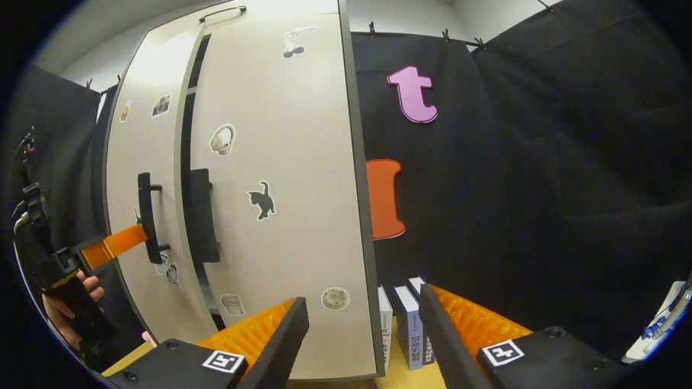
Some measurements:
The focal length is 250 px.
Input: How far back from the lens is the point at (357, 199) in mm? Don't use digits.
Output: three hundred thirty-four millimetres
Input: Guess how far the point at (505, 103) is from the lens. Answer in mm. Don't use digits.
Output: seven hundred seventy-nine millimetres
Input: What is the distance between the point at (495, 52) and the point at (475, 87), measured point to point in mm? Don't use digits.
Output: two hundred seventy-two millimetres
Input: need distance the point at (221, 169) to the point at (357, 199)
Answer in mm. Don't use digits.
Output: one hundred ninety-seven millimetres
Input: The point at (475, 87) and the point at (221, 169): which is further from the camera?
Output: the point at (475, 87)
